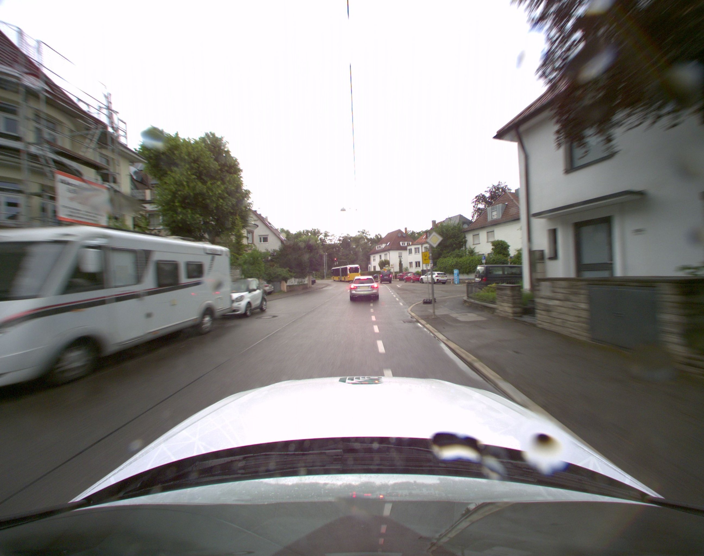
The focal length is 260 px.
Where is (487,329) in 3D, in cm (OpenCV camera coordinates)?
(341, 138, 691)

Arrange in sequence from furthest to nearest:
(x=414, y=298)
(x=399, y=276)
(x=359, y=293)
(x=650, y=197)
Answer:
(x=399, y=276) → (x=414, y=298) → (x=359, y=293) → (x=650, y=197)

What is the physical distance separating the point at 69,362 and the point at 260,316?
7.06 meters

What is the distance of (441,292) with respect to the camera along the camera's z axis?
65.1 ft

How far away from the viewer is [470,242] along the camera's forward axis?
4000cm

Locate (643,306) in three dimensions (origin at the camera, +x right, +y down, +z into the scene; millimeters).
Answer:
(4432, 451, 4072)

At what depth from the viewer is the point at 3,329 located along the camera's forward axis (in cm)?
345

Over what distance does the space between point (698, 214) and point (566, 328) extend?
378 centimetres

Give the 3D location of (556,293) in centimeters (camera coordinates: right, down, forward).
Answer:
(452, 38, 598)

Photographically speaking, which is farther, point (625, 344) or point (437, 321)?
point (437, 321)

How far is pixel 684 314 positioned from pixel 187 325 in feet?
31.0

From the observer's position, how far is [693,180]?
19.0 ft

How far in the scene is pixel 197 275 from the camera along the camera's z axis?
7293mm

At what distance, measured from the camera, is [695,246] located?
5.79m

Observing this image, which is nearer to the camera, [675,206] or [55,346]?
[55,346]

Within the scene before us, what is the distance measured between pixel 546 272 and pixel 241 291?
456 inches

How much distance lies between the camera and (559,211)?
782 cm

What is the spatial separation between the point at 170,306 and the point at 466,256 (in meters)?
36.4

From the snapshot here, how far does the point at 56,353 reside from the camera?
3.79 meters

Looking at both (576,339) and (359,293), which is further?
(359,293)

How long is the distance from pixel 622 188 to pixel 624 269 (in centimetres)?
210

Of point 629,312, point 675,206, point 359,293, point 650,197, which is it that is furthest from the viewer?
point 359,293

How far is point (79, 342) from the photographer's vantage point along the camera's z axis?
419 cm
